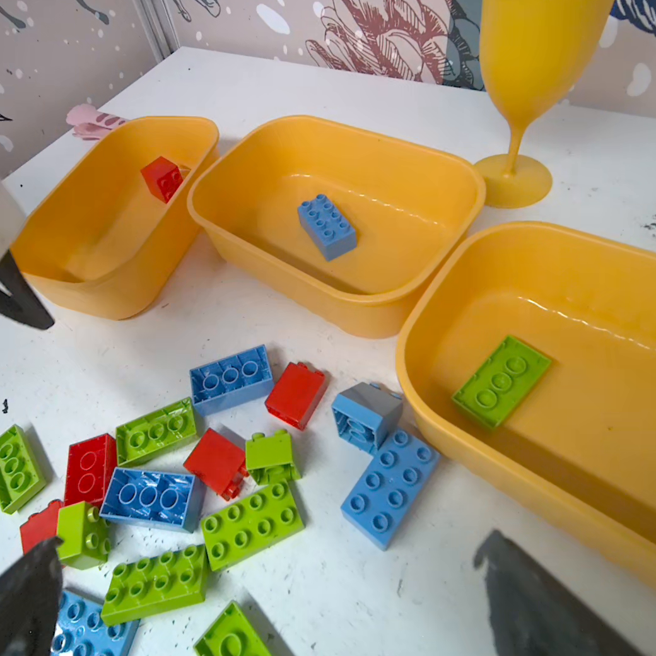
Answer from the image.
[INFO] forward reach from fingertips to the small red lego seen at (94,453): 0.18 m
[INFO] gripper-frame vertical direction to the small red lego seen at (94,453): Down
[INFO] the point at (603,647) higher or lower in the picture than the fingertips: Lower
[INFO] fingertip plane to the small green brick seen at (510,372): 0.18 m
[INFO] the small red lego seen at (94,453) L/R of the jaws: Left
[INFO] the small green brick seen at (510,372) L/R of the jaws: Right
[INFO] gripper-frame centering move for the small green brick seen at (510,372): 0.16 m to the right, 0.07 m down
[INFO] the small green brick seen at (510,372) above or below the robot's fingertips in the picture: Above
